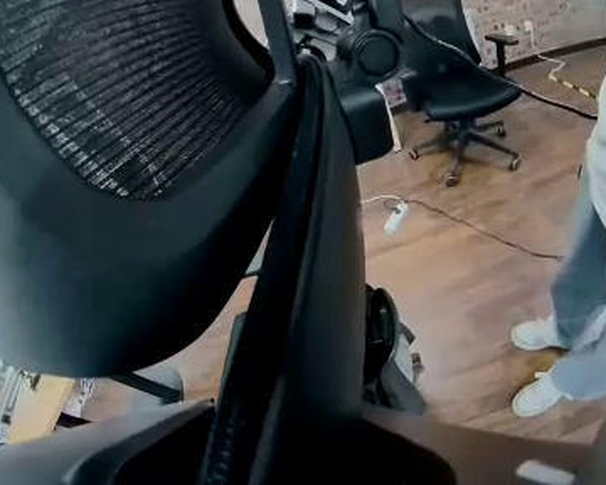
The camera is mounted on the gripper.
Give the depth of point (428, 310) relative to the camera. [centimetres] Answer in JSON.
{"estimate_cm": 107.7}
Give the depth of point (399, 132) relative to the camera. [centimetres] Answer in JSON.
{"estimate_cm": 205.4}
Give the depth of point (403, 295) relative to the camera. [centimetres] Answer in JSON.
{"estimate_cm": 117.4}
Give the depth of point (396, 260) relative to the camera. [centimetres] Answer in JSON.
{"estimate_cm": 131.6}
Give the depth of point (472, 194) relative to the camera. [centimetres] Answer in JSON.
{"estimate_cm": 137.0}
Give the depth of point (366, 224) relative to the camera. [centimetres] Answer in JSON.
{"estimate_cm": 156.4}
